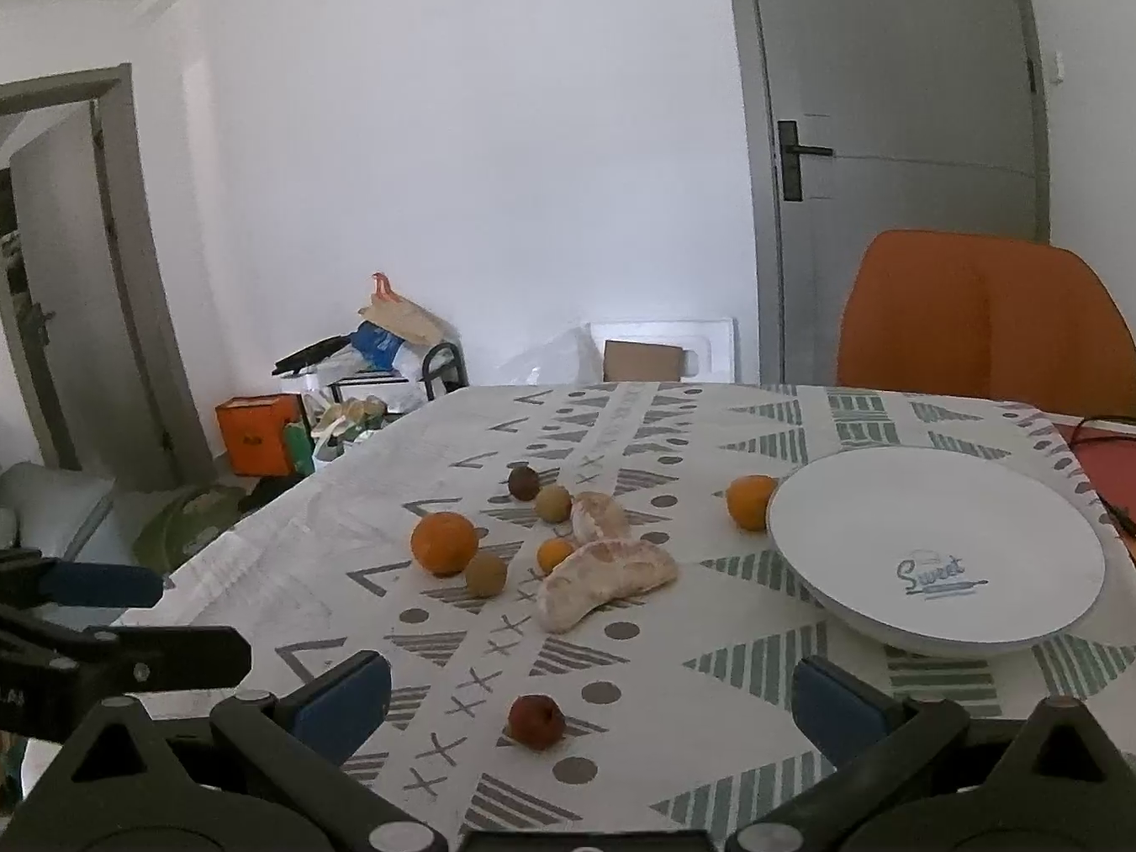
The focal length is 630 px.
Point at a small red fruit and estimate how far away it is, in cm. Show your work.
Pixel: (536, 720)
Opposite edges: (508, 712), (565, 731)
Size in pixels = √((565 − 508)² + (731 − 712)²) = 60 px
True size ≈ 2.7 cm
Distance = focal length × true size ÷ size in pixels = 630 × 2.7 ÷ 60 = 28.4 cm
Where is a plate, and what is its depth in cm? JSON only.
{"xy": [990, 491], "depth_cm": 36.3}
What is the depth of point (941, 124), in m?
1.306
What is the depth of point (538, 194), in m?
1.791
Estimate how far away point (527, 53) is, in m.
1.561
